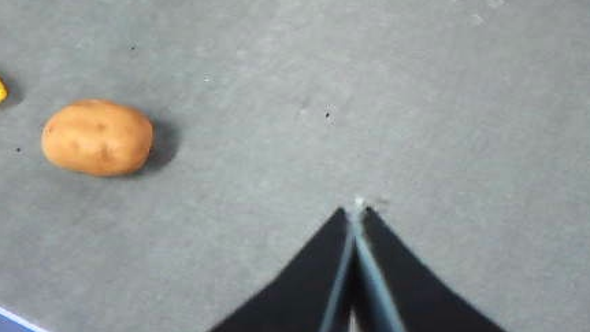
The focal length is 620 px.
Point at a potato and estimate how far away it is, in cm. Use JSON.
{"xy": [95, 137], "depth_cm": 50.0}
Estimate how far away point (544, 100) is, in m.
0.56
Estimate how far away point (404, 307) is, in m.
0.09
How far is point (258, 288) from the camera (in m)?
0.48
